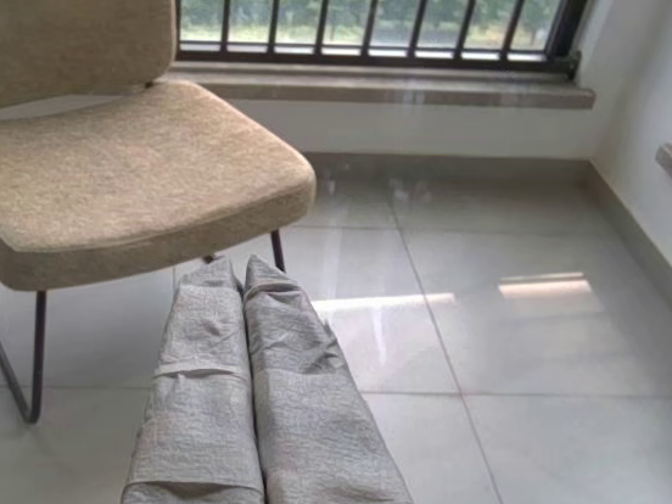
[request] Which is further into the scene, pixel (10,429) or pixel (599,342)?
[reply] pixel (599,342)
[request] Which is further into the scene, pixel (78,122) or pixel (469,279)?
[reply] pixel (469,279)
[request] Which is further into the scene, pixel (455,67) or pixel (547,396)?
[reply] pixel (455,67)
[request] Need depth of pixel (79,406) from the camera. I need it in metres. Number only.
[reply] 1.49
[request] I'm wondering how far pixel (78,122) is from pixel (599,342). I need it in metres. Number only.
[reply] 1.22
